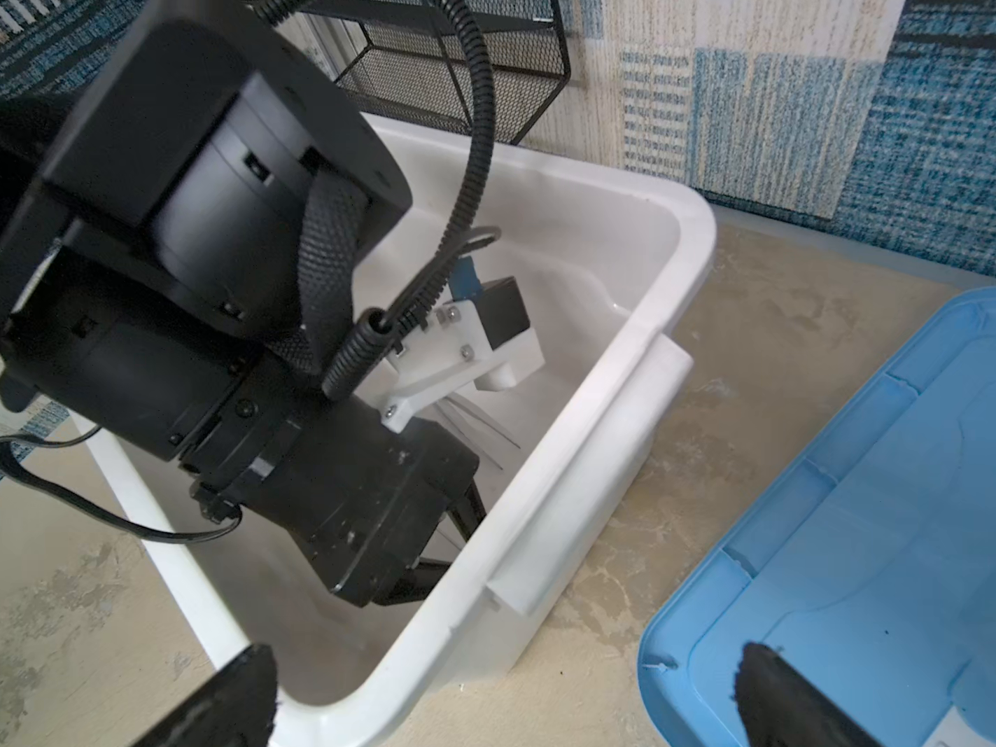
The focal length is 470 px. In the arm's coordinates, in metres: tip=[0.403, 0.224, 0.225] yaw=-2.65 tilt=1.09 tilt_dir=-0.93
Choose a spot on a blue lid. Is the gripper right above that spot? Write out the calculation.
Blue lid: at (917, 564)
Spot straight below the gripper: (605, 725)
Offset right in the image ≈ 0.172 m
Offset up in the image ≈ 0.063 m
Image right, in the arm's axes = (cos(yaw), sin(yaw)) = (cos(-2.65), sin(-2.65)) = (-0.882, -0.472)
Image up, in the arm's axes = (-sin(yaw), cos(yaw)) = (0.472, -0.882)
Move = offset right × image right + offset up × image up = 0.172 × (-0.882, -0.472) + 0.063 × (0.472, -0.882) = (-0.122, -0.137) m
New position = tip + move = (0.403, 0.224) + (-0.122, -0.137) = (0.281, 0.087) m
Length of the move = √((-0.122)² + (-0.137)²) = 0.183 m
Lined up (within 0.02 m)? 0.183 ≥ 0.02, so no
